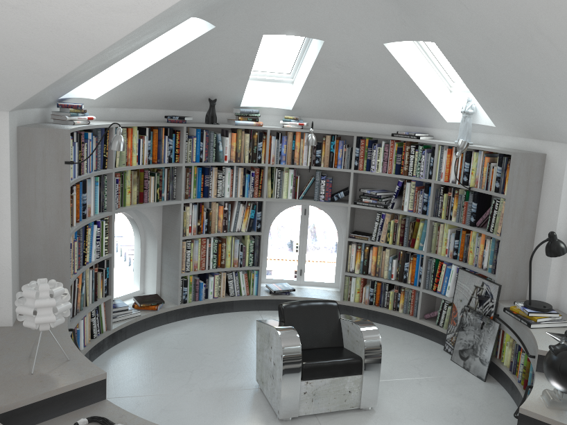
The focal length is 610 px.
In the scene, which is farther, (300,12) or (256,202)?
(256,202)

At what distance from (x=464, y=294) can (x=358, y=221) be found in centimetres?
160

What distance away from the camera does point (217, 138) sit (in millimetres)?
6410

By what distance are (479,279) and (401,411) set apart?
1563 millimetres

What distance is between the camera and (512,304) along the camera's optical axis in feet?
17.9

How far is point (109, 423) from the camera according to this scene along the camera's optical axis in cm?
346

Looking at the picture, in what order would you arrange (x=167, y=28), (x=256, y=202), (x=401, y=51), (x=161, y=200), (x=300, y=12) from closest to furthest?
(x=167, y=28) → (x=300, y=12) → (x=401, y=51) → (x=161, y=200) → (x=256, y=202)

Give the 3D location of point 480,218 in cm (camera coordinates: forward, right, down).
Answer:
(589, 191, 6)

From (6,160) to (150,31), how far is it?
1316mm

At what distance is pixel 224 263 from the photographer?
22.0 feet

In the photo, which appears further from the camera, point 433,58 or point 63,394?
point 433,58

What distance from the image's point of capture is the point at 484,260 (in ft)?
18.9

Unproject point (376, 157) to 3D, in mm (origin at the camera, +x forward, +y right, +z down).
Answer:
(6523, 997, -592)

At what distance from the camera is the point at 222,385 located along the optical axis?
513 centimetres

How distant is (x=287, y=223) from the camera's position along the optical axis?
106ft

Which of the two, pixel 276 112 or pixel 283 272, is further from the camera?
pixel 283 272

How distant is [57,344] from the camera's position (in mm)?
3826

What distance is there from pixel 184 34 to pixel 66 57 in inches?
77.2

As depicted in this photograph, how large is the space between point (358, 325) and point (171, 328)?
226 centimetres

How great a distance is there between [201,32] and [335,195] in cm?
242

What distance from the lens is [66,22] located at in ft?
9.84

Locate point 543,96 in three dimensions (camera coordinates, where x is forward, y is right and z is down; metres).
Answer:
(4.59, 1.98, -0.88)

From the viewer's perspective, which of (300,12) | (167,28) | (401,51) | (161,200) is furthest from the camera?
(161,200)
